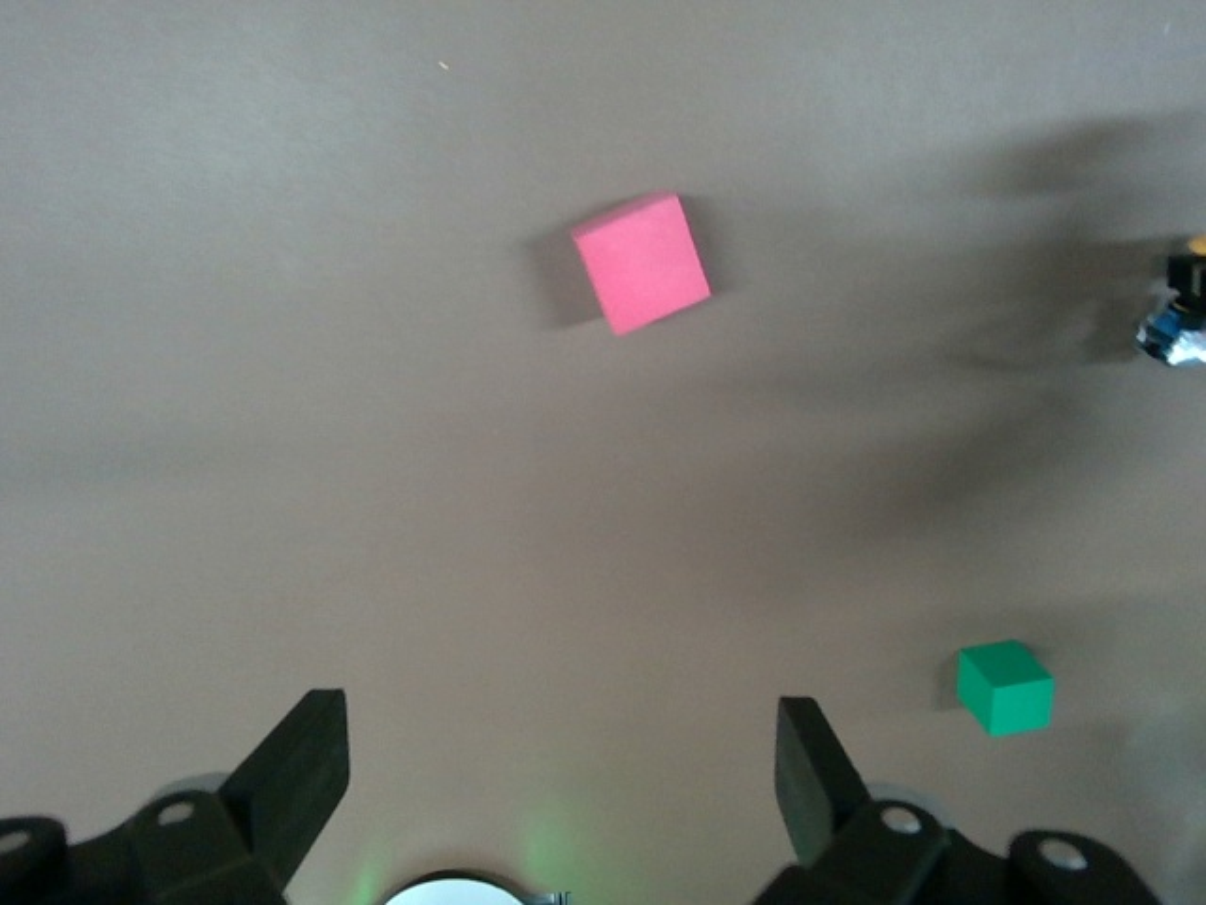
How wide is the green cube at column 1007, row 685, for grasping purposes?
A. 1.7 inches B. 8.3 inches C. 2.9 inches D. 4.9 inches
C. 2.9 inches
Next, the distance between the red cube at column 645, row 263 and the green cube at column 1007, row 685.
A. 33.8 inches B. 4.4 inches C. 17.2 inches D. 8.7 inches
C. 17.2 inches
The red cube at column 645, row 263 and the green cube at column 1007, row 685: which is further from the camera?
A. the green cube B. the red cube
A. the green cube
